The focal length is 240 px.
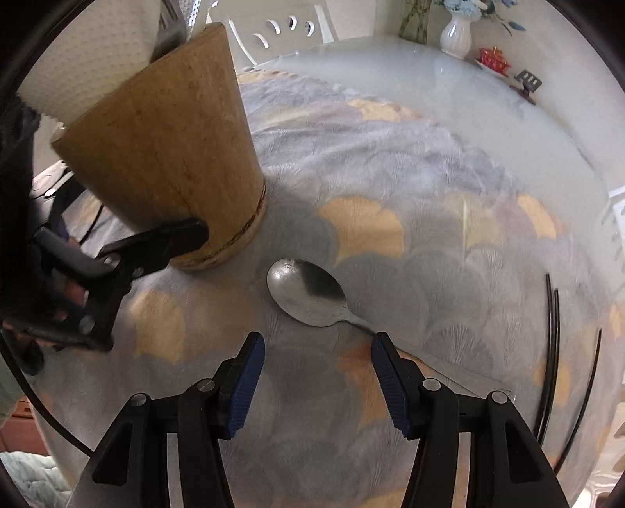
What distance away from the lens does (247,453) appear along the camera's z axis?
0.103m

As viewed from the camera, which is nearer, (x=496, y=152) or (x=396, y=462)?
(x=396, y=462)

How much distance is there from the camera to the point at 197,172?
0.276 ft

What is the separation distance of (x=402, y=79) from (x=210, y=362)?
41.6 cm

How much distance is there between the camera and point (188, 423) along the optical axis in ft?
0.181

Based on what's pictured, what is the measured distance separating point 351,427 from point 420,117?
280mm

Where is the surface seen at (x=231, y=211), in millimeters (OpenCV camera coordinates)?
(-44, -35, 118)

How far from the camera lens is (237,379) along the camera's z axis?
79mm

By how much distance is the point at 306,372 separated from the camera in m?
0.120

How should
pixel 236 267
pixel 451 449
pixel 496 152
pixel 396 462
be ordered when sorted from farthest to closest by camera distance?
pixel 496 152 > pixel 236 267 > pixel 396 462 > pixel 451 449

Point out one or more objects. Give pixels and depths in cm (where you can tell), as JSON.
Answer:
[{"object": "loose steel spoon", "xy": [308, 293], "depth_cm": 13.5}, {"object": "holder", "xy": [168, 148], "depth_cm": 6.5}, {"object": "round glass table", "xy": [390, 63]}, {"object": "red ornament", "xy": [494, 58]}, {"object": "cloth", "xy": [390, 164], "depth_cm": 16.8}, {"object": "white chair", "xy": [281, 27]}]

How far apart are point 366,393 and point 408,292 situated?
0.061 m

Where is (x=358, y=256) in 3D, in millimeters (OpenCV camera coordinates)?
(26, -12, 141)

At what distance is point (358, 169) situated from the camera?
0.546ft

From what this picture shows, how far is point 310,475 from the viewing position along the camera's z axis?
0.098 meters

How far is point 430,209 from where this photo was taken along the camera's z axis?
0.152 m

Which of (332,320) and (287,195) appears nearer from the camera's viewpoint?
(332,320)

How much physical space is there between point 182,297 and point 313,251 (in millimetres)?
89
